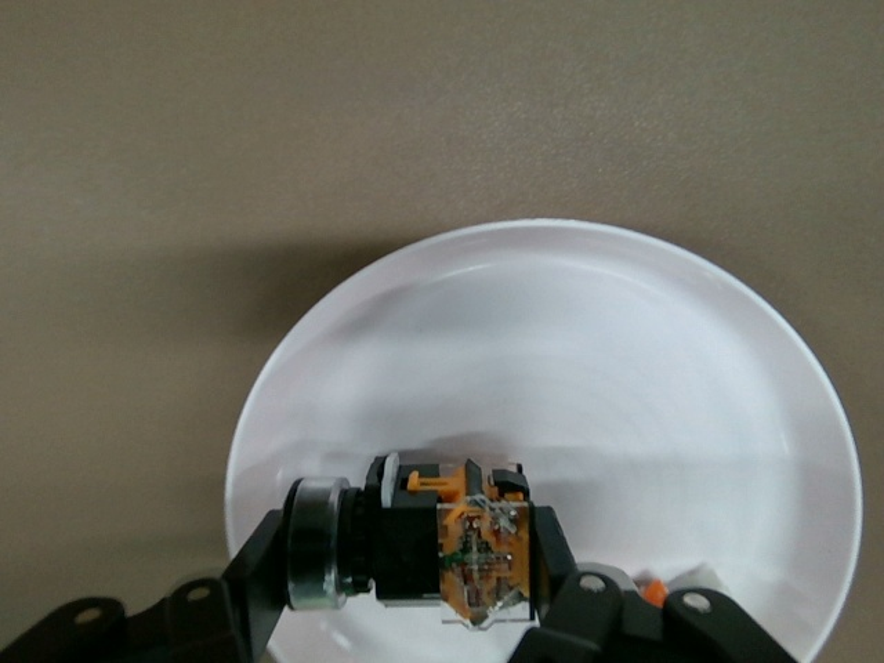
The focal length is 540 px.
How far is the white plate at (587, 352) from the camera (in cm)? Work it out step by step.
Physical size ≈ 16.8 cm
Edge pixels: (269, 360), (858, 472)
Size in the image = √((858 - 269)² + (472 - 360)²) = 600 px
Depth = focal length × physical size / size in the image = 540 × 16.8 / 600 = 15.1 cm
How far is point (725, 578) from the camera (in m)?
0.17
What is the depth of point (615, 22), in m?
0.14
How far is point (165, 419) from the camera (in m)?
0.18
